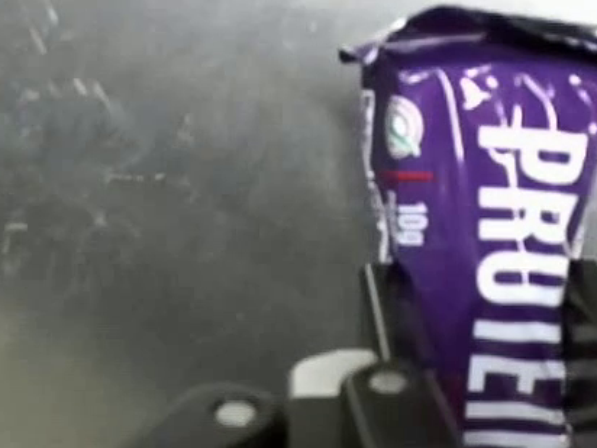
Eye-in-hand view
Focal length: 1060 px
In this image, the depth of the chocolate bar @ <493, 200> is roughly 0.16 metres.
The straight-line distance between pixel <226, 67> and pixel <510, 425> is 0.08 metres.
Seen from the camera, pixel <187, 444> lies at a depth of 0.12 metres.
